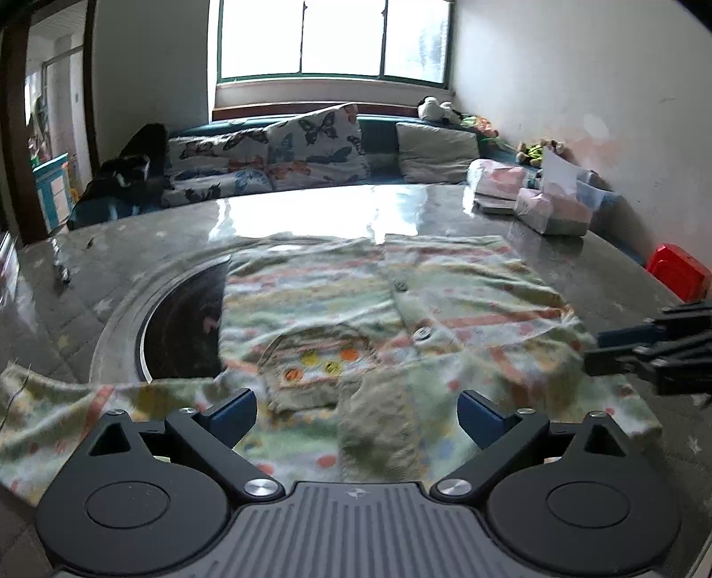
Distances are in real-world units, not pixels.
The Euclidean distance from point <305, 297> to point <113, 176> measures 136.4 centimeters.
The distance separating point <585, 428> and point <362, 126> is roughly 210.4 centimeters.
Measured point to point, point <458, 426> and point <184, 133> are 203.9 centimeters apart.
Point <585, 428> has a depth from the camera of 7.3 centimeters.
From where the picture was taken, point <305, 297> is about 29.5 centimeters away.
